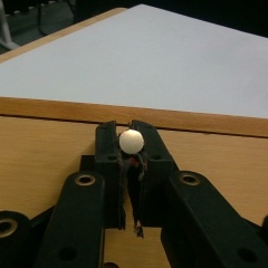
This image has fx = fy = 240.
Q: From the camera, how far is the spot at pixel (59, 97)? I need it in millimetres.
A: 308 millimetres
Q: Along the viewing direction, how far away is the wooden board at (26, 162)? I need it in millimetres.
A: 97 millimetres
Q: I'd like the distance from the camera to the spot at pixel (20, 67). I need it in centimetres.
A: 35.1 centimetres
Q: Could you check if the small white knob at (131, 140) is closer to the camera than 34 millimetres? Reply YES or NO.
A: NO
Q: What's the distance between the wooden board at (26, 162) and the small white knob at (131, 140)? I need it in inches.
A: 1.9 inches
